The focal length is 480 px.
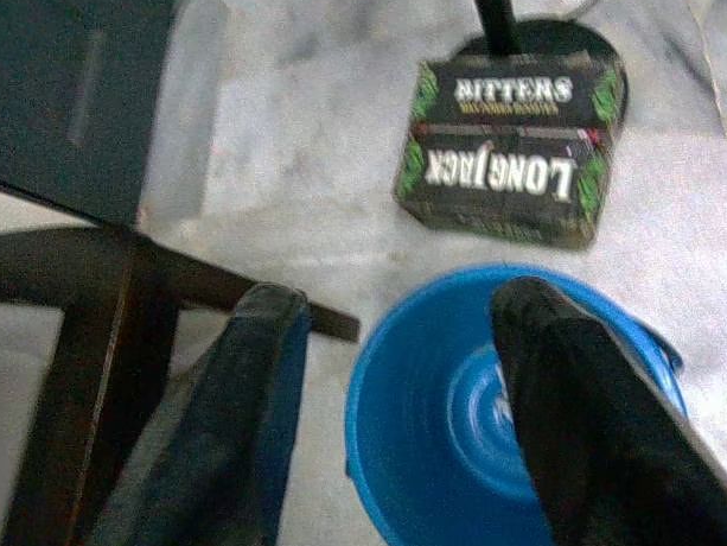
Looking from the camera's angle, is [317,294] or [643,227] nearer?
[643,227]

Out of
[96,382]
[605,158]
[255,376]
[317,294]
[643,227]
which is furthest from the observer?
[317,294]

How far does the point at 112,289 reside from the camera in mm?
336

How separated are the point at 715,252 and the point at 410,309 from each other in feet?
1.27

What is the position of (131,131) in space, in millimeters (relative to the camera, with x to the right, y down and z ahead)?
(-445, -271, 916)

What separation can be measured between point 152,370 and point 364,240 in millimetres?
424

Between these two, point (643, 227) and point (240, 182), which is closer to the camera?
point (643, 227)

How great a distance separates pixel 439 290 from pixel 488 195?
15.7cm

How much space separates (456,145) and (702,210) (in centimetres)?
30.7

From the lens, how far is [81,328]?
334mm

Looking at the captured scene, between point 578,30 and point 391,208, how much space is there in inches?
13.57

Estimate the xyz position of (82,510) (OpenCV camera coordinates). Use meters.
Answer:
(-0.181, 0.153, 0.312)

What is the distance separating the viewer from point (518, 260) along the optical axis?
25.10 inches

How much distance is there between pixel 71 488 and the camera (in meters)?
0.31

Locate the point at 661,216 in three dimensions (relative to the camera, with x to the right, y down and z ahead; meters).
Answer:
(0.364, -0.069, 0.579)

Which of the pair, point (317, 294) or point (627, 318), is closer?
point (627, 318)

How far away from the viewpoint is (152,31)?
0.96 metres

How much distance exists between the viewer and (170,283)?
377mm

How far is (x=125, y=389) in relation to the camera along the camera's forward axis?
340 mm

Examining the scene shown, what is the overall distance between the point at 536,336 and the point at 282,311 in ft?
0.14

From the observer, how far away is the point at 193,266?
1.325 feet

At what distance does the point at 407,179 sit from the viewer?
57.3cm

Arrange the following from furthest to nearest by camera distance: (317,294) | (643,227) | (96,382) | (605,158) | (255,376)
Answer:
(317,294), (643,227), (605,158), (96,382), (255,376)
